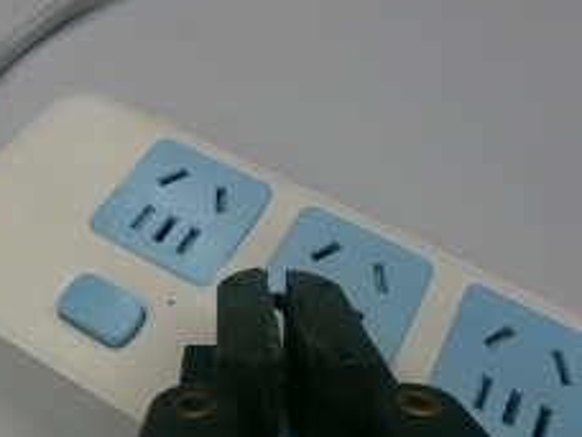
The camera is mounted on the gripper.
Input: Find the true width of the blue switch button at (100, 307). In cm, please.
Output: 1.2 cm
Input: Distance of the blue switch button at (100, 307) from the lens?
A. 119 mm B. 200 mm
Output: A. 119 mm
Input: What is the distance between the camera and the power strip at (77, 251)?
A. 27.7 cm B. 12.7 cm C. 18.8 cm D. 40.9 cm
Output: B. 12.7 cm
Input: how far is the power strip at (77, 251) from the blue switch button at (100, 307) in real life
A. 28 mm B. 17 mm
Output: B. 17 mm
